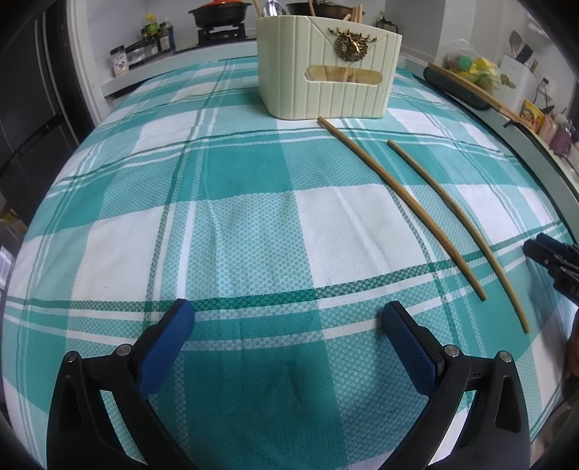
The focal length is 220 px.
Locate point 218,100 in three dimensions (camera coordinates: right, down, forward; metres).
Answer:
(-0.101, -0.200, 0.266)

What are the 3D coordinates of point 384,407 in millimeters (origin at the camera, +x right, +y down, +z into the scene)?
(46, 81, 77)

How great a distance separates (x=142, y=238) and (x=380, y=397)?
0.17 m

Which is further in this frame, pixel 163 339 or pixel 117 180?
pixel 117 180

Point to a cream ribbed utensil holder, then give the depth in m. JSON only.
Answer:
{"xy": [325, 71], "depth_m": 0.180}

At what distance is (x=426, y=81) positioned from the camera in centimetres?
45.0

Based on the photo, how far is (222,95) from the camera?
0.28m

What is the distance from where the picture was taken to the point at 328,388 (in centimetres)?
8.5

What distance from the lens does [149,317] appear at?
0.10 meters

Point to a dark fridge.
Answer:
[33,108]

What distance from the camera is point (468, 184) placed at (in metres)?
0.18

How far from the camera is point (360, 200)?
152mm

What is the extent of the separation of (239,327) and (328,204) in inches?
3.79

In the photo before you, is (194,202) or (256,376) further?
(194,202)

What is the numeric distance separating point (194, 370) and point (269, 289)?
2.27 inches

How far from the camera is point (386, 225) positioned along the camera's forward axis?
0.14 m

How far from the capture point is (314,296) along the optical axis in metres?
0.11

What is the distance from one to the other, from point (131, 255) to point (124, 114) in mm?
362

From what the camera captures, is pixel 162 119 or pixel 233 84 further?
pixel 233 84
